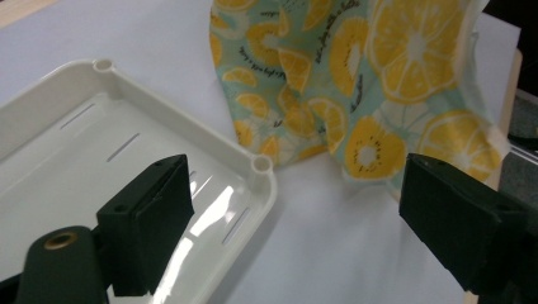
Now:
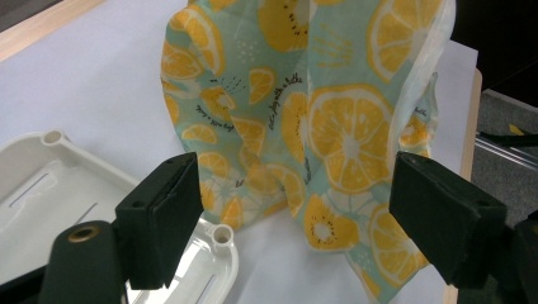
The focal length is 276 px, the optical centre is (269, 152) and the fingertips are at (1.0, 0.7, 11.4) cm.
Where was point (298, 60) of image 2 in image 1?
out of view
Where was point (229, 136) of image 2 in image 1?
[268, 81]
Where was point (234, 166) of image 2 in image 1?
[272, 108]
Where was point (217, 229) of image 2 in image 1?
[257, 159]
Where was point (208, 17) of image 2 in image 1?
out of view
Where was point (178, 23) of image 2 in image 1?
out of view
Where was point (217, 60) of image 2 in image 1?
out of view
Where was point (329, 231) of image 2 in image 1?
[374, 154]
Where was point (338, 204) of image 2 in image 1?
[390, 118]
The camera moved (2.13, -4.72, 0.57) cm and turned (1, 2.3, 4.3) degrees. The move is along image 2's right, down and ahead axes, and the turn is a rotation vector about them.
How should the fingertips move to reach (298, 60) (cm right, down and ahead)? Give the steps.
In image 1: out of view, so can't triangulate
Estimated depth: about 16.2 cm
Right of the camera = (x - centre x) * depth / focal length = (298 - 269) * 16.2 / 276 = 1.7 cm
Down from the camera = (y - centre y) * depth / focal length = (60 - 152) * 16.2 / 276 = -5.4 cm
Offset = (right, down, depth) - fingertips = (1.7, -5.4, 16.2) - (1.0, 0.7, 11.4) = (0.7, -6.1, 4.8) cm
Between the fingers? no
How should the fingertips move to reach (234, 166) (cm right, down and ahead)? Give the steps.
In image 1: (272, 108)
Lens distortion: small
With the camera's turn undone = (272, 108) rotated by (-1, -2.3, -4.3) degrees = (258, 113)
Disparity in y = 113 - 166 = -53 px
Pixels from centre = 113 - 152 = -39 px
Depth = (focal length * move down - pixels from centre * move ahead) / disparity = (276 * (-4.72) - (-39) * 0.57) / (-53) = (-1302.72 - (-22.23)) / (-53) = -1280.49 / (-53) = 24.2 cm
Right of the camera = (x - centre x) * depth / focal length = (234 - 269) * 24.2 / 276 = -3.1 cm
Down from the camera = (y - centre y) * depth / focal length = (166 - 152) * 24.2 / 276 = 1.2 cm
Offset = (right, down, depth) - fingertips = (-3.1, 1.2, 24.2) - (1.0, 0.7, 11.4) = (-4.1, 0.5, 12.8) cm
Between the fingers? no
